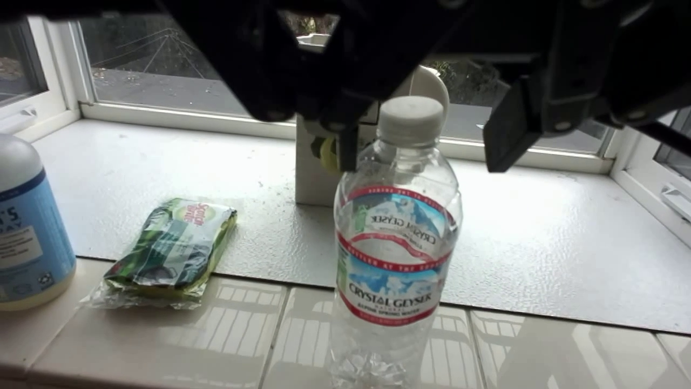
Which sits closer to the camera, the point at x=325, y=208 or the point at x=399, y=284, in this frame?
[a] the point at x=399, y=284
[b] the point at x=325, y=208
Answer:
[a] the point at x=399, y=284
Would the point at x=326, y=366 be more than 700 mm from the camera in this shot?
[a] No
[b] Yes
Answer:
[a] No
